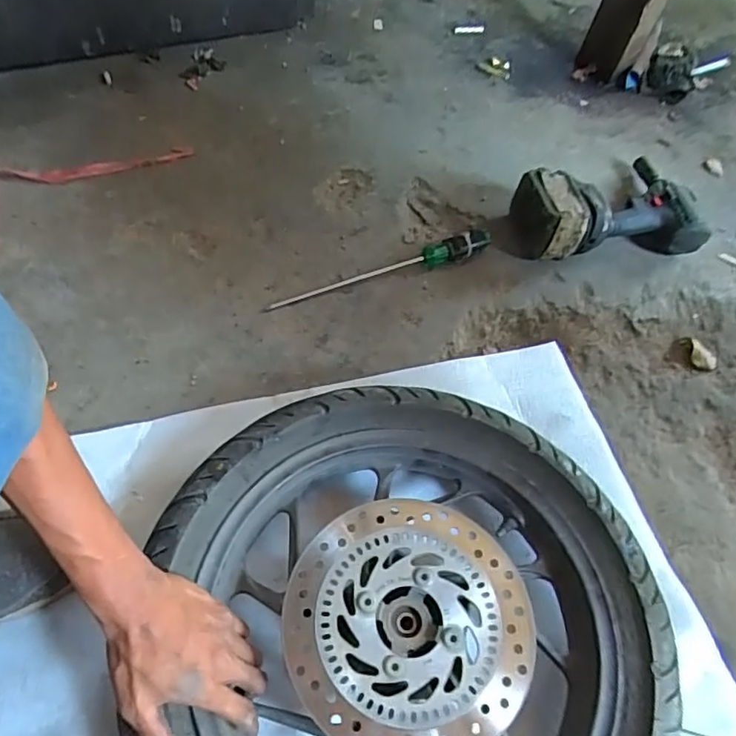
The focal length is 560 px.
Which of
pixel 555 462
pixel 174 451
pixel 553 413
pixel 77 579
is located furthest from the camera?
pixel 553 413

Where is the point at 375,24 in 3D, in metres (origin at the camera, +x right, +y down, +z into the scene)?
(0.011, -0.629, 1.080)

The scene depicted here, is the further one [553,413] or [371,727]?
[553,413]

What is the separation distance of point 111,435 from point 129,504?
8.8 cm

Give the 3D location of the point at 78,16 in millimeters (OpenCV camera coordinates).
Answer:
(-467, -562, 923)

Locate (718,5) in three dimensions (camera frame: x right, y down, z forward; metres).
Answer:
(0.704, -0.727, 1.221)

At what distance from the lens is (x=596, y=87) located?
1061mm

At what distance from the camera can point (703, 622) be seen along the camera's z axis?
0.59 meters

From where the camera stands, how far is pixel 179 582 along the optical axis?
0.47 m

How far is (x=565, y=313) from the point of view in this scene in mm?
802

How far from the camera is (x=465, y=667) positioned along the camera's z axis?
45.9 centimetres

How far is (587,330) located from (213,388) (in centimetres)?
50.7

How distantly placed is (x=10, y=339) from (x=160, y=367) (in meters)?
0.47

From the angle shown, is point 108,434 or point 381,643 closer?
point 381,643

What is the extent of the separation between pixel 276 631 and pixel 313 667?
9.8cm

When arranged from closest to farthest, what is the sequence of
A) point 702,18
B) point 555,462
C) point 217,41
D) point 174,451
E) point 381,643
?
point 381,643, point 555,462, point 174,451, point 217,41, point 702,18

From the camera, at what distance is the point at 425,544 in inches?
20.14

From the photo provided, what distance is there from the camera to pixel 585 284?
0.82 meters

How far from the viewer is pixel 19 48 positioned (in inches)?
36.21

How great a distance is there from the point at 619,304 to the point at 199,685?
70.6 centimetres

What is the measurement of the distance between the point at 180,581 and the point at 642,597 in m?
0.41

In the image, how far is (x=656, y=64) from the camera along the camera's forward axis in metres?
1.07
